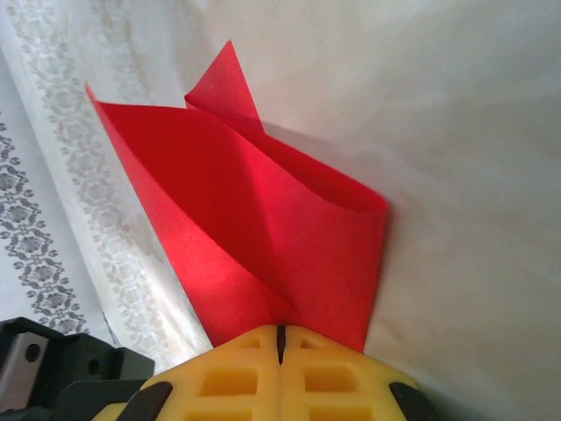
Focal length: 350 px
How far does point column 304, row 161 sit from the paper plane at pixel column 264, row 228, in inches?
0.8 inches
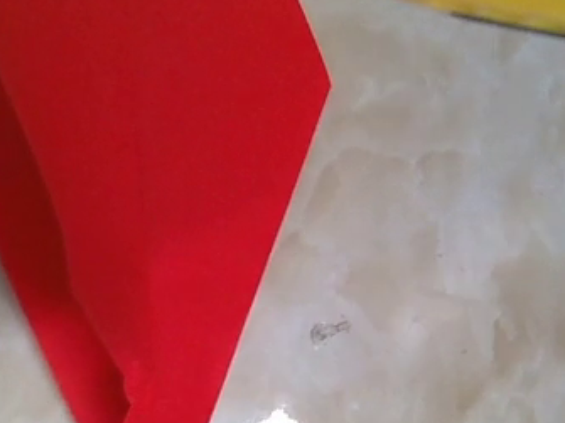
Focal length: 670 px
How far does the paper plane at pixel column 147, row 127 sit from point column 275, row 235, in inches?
1.8 inches
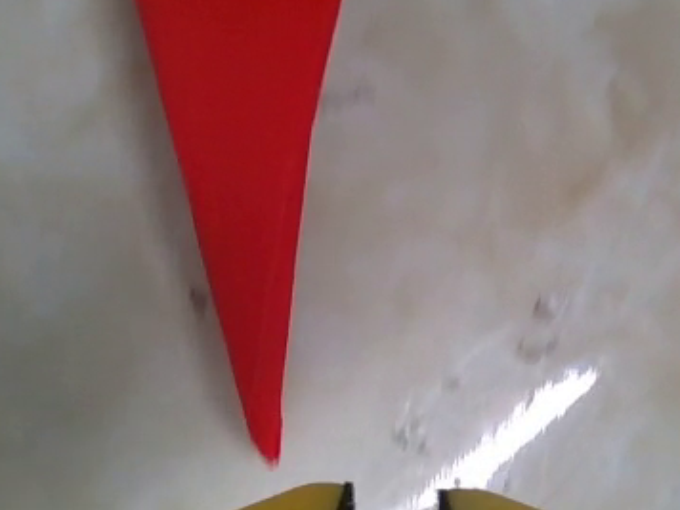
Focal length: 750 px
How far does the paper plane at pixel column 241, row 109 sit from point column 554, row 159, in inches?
3.1 inches
